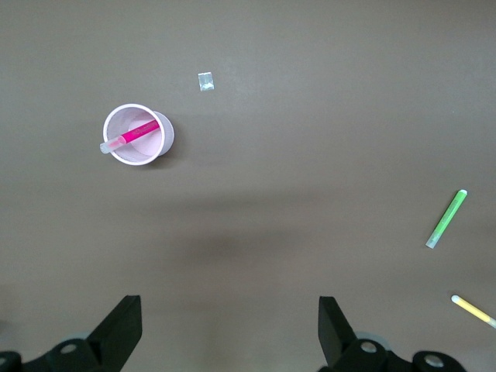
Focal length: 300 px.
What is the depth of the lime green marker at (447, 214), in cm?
59.1
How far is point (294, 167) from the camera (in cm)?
56.2
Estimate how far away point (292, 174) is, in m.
0.56
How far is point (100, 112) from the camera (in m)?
0.52
